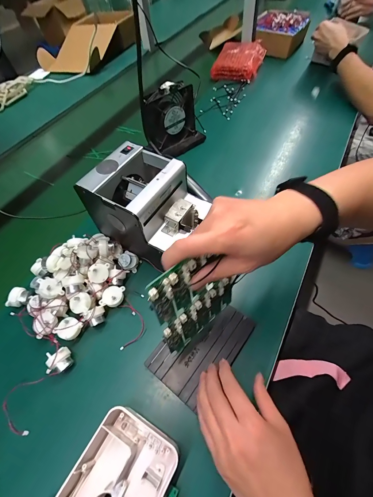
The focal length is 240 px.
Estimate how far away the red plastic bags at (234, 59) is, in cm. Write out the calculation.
Endpoints: (214, 61), (263, 61)
Real size ≈ 16.7 cm
Size in the image = 263 − 214 = 49 px
Distance from the camera = focal length × real size ÷ size in the image = 240 × 16.7 ÷ 49 = 81.8 cm
